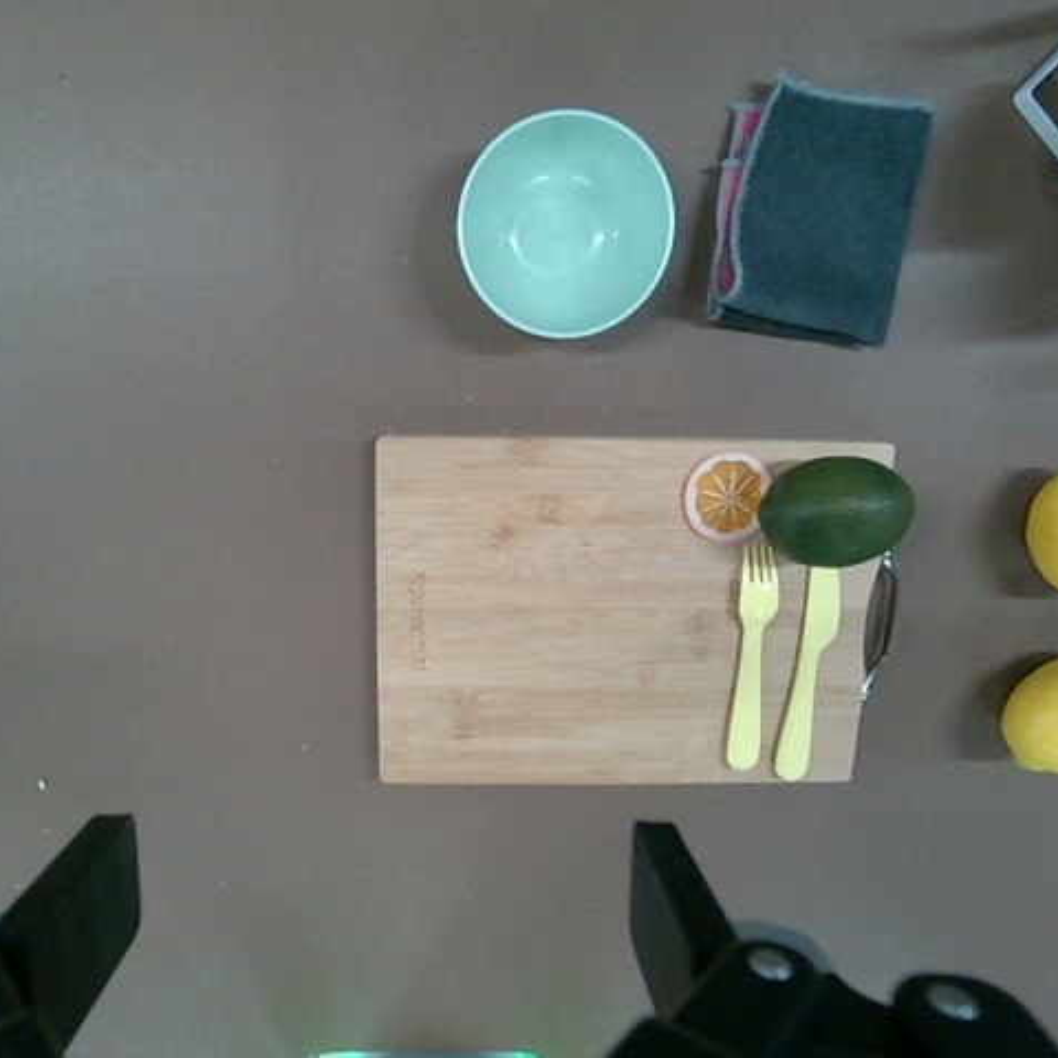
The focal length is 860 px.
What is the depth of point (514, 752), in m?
0.58
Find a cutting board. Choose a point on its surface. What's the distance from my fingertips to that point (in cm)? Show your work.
Where the fingertips would meet: pixel (392, 843), depth ≈ 16.4 cm
Cutting board: pixel (558, 616), depth ≈ 55.9 cm
Forward = object depth - fingertip depth = 55.9 - 16.4 = 39.5 cm
Right of the fingertips ≈ 8.3 cm
Down from the fingertips ≈ -0.5 cm
Distance = √(forward² + right² + down²) = √(39.5² + 8.3² + (-0.5)²) = 40.4 cm
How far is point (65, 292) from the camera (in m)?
0.52
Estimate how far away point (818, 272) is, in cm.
50.1
